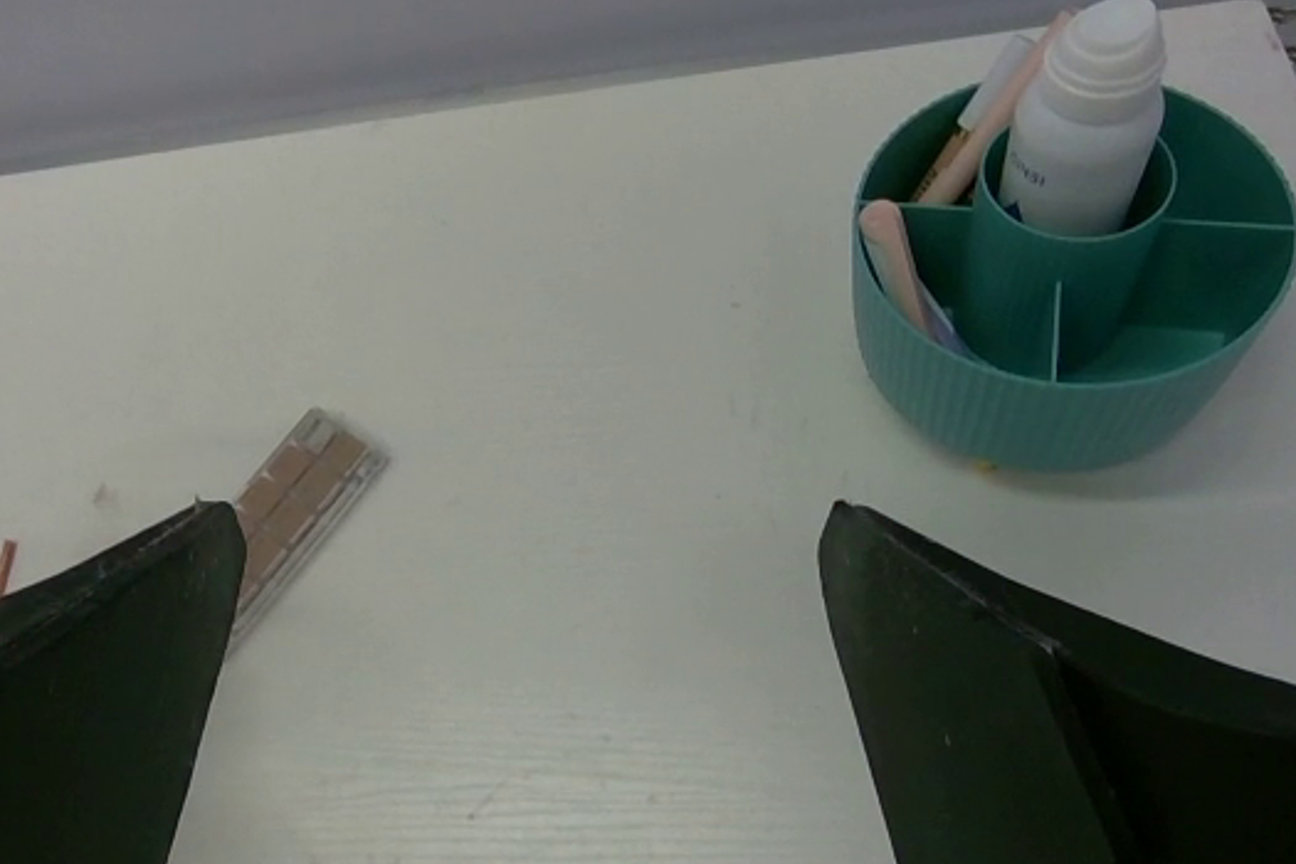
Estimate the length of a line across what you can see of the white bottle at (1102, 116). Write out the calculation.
Actual size ≈ 4.1 cm
Edges: (1027, 91), (1155, 134)
Apparent size = √((1155 - 1027)² + (134 - 91)²) = 135 px
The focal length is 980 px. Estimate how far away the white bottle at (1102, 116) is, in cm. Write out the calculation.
Depth = focal length × actual size / apparent size = 980 × 4.1 / 135 = 29.8 cm
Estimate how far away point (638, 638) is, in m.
0.414
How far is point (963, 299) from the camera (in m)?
0.394
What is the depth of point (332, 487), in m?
0.480
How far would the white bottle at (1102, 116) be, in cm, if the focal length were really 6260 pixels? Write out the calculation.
Depth = focal length × actual size / apparent size = 6260 × 4.1 / 135 = 190.1 cm
